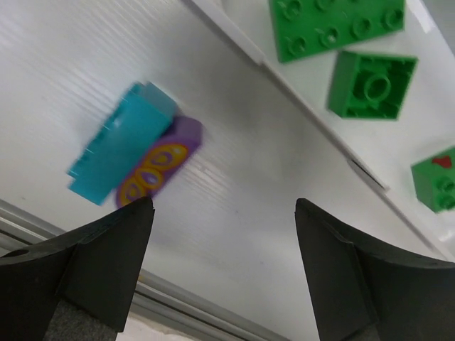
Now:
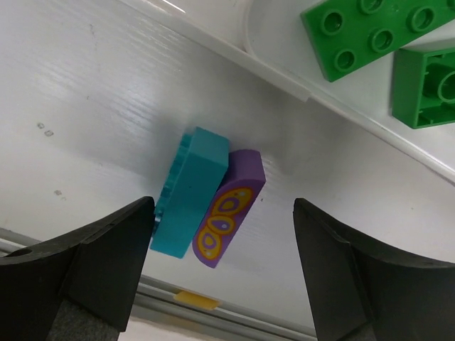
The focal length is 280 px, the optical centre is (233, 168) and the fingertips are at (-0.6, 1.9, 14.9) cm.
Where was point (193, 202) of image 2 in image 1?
[129, 146]
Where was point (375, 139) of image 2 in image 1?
[307, 122]
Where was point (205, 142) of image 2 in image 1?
[154, 95]
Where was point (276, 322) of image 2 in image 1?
[196, 304]
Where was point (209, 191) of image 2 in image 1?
[147, 140]
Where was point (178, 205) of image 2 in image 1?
[113, 147]
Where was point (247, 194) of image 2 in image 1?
[181, 152]
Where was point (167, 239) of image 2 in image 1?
[89, 183]
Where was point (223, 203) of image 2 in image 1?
[157, 156]
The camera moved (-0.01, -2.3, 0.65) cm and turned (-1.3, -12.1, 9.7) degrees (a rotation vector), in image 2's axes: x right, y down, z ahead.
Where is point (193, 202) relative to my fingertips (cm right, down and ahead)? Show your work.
Match in image 1: (129, 146)
Lens distortion: small
Corrected for the turn = (129, 146) rotated by (1.3, 12.1, -9.7) degrees = (189, 153)
Parallax in y = 153 - 202 = -49 px
Pixels from centre = 153 - 168 = -15 px
Depth = (focal length * move down - pixels from centre * move ahead) / parallax = (280 * (-2.3) - (-15) * 0.65) / (-49) = (-644 - (-9.75)) / (-49) = -634.25 / (-49) = 12.9 cm
Right of the camera = (x - centre x) * depth / focal length = (193 - 233) * 12.9 / 280 = -1.8 cm
Down from the camera = (y - centre y) * depth / focal length = (202 - 168) * 12.9 / 280 = 1.6 cm
From the fingertips = (right, down, depth) - fingertips = (-1.8, 1.6, 12.9) - (-0.6, 1.9, 14.9) = (-1.2, -0.3, -2.0) cm
Between the fingers? maybe
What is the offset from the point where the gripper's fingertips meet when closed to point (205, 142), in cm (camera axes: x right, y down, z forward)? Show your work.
Match in image 1: (154, 95)
Lens distortion: small
Corrected for the turn = (154, 95) rotated by (1.3, 12.1, -9.7) degrees = (203, 100)
Parallax in y = 100 - 142 = -42 px
Pixels from centre = 100 - 168 = -68 px
Depth = (focal length * move down - pixels from centre * move ahead) / parallax = (280 * (-2.3) - (-68) * 0.65) / (-42) = (-644 - (-44.2)) / (-42) = -599.8 / (-42) = 14.3 cm
Right of the camera = (x - centre x) * depth / focal length = (205 - 233) * 14.3 / 280 = -1.4 cm
Down from the camera = (y - centre y) * depth / focal length = (142 - 168) * 14.3 / 280 = -1.3 cm
From the fingertips = (right, down, depth) - fingertips = (-1.4, -1.3, 14.3) - (-0.6, 1.9, 14.9) = (-0.8, -3.2, -0.6) cm
Between the fingers? no
